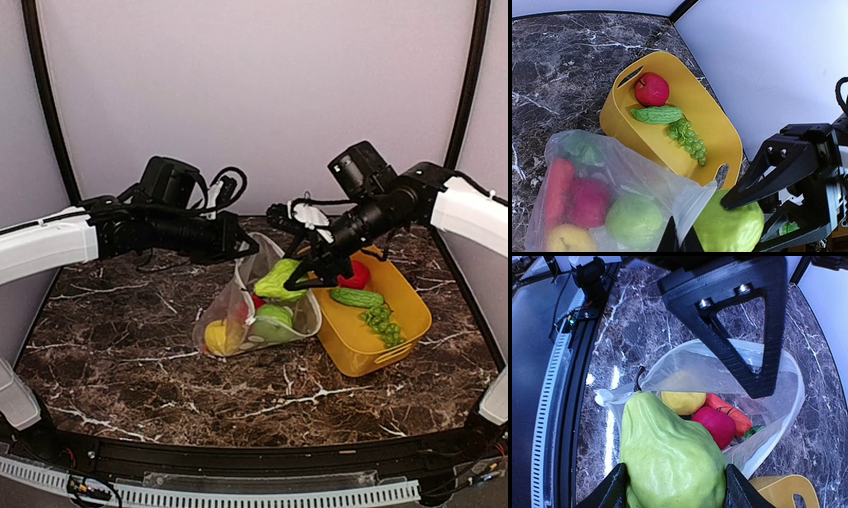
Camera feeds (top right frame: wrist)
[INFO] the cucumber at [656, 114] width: 3.8cm
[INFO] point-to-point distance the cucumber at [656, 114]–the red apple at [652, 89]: 5.5cm
